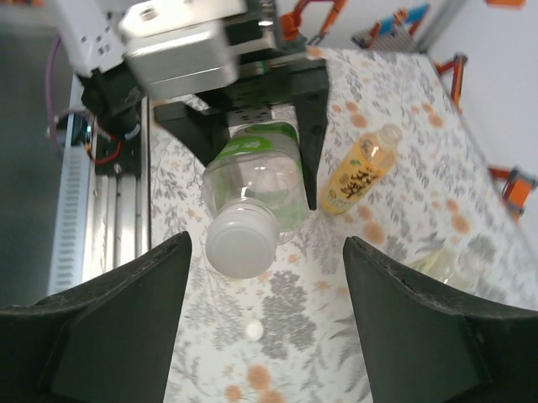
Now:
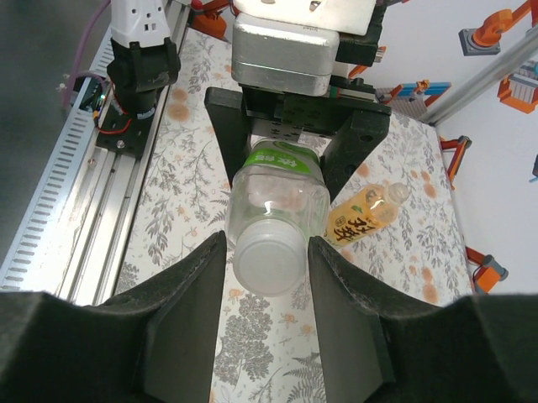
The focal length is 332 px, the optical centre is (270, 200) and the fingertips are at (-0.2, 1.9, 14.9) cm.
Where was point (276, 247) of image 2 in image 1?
[240, 233]
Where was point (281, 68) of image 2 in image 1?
[185, 74]
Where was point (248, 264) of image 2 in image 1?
[219, 254]
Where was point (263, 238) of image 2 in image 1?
[227, 226]
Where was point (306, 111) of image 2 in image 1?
[252, 92]
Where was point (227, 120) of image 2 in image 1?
[182, 128]
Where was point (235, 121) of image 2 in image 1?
[189, 127]
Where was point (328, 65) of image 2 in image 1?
[222, 54]
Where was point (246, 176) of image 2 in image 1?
[210, 173]
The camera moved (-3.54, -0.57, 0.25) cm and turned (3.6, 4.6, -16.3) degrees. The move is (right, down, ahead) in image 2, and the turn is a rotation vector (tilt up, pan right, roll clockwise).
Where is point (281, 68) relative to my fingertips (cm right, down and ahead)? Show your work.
Match in image 1: (185, 74)
Lens distortion: small
With the camera's turn undone = (185, 74) rotated by (-3.6, -4.6, 16.3) degrees = (195, 73)
Disparity in x = 195 - 281 = -86 px
Pixels from centre = 195 - 270 = -75 px
Depth = (focal length × move right - pixels from centre × move ahead) / disparity = (332 × (-3.54) - (-75) × 0.25) / (-86) = (-1175.28 - (-18.75)) / (-86) = -1156.53 / (-86) = 13.4 cm
Right of the camera = (x - centre x) × depth / focal length = (281 - 270) × 13.4 / 332 = 0.4 cm
Down from the camera = (y - centre y) × depth / focal length = (68 - 200) × 13.4 / 332 = -5.3 cm
Offset = (right, down, depth) - fingertips = (0.4, -5.3, 13.4) - (-0.2, 1.9, 14.9) = (0.6, -7.2, -1.5) cm
Between the fingers? no
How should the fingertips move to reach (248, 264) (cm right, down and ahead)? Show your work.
Match in image 1: (219, 254)
Lens distortion: small
With the camera's turn undone = (219, 254) rotated by (-3.6, -4.6, 16.3) degrees = (174, 256)
Disparity in x = 174 - 248 = -74 px
Pixels from centre = 174 - 270 = -96 px
Depth = (focal length × move right - pixels from centre × move ahead) / disparity = (332 × (-3.54) - (-96) × 0.25) / (-74) = (-1175.28 - (-24)) / (-74) = -1151.28 / (-74) = 15.6 cm
Right of the camera = (x - centre x) × depth / focal length = (248 - 270) × 15.6 / 332 = -1.0 cm
Down from the camera = (y - centre y) × depth / focal length = (264 - 200) × 15.6 / 332 = 3.0 cm
Offset = (right, down, depth) - fingertips = (-1.0, 3.0, 15.6) - (-0.2, 1.9, 14.9) = (-0.8, 1.1, 0.7) cm
Between the fingers? maybe
